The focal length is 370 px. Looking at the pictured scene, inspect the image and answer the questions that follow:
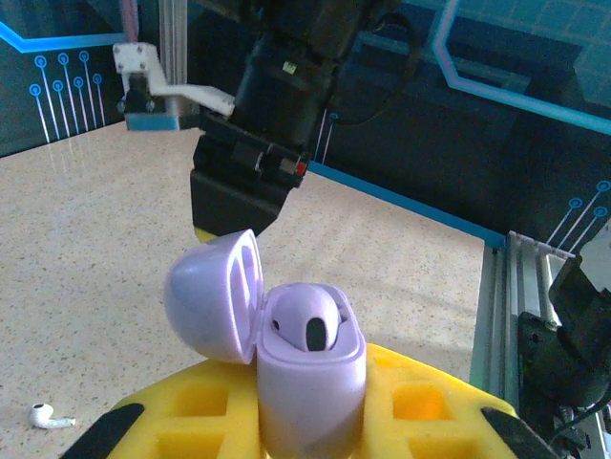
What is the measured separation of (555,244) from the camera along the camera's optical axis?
0.63 meters

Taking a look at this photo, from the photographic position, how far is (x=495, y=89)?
56.4 centimetres

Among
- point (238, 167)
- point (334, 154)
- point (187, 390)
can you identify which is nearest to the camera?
point (187, 390)

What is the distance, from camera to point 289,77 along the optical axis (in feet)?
0.71

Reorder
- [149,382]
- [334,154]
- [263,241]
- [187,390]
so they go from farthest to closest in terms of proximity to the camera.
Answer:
[334,154] > [263,241] > [149,382] > [187,390]

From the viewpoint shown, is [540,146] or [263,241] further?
[540,146]

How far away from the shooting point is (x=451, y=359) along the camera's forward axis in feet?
1.32

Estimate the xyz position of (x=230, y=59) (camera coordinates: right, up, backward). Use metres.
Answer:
(-0.148, 0.334, -0.731)

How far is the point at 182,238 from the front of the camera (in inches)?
19.01

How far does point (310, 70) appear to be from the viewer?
21.8 centimetres

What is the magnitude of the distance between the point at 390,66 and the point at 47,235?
0.56 meters

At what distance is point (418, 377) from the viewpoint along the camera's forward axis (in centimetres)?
7.0

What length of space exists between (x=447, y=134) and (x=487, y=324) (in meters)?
0.32

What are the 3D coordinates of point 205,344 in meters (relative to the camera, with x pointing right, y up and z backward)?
(-0.018, -0.021, -0.068)

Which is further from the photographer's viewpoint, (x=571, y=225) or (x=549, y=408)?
(x=571, y=225)

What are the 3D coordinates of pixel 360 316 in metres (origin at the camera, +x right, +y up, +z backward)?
(0.063, -0.101, -0.429)

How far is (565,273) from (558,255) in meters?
0.32

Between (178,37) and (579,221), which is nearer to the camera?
(579,221)

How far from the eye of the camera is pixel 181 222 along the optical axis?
1.672ft

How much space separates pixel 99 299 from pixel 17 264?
4.19 inches

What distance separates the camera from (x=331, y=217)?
0.59 metres

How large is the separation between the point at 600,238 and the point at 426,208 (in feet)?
1.24

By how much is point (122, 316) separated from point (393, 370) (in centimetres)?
36.5
